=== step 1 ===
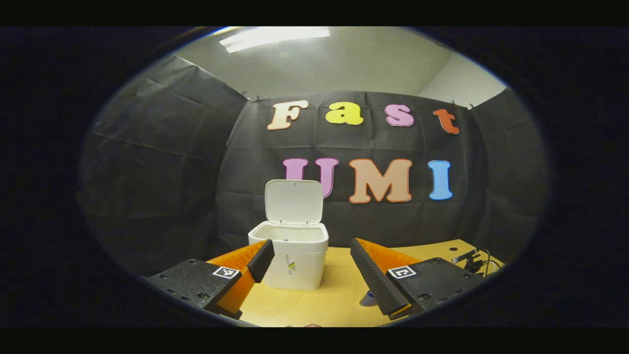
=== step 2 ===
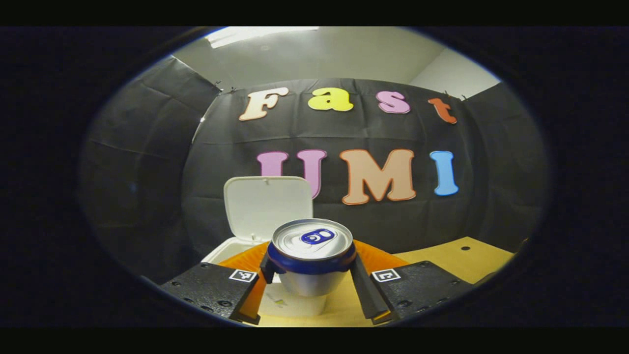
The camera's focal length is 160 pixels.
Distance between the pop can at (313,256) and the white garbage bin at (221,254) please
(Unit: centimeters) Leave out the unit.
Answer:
25.5
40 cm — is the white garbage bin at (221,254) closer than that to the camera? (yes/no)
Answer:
yes
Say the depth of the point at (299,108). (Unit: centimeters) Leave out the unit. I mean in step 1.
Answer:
92.2
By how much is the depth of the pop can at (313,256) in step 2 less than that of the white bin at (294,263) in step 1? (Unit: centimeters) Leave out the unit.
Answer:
23.2
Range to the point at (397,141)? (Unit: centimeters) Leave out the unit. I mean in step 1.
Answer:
74.8
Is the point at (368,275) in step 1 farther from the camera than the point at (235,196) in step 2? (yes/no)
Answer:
no
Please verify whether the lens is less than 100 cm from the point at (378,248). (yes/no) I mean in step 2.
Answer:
yes
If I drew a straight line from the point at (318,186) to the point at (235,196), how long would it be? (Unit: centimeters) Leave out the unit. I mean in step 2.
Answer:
39.2
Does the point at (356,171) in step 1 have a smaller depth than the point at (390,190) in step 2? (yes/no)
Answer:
no
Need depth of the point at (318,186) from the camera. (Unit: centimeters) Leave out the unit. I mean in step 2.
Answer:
64.3
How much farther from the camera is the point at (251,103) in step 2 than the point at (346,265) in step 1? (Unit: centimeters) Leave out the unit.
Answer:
16.1
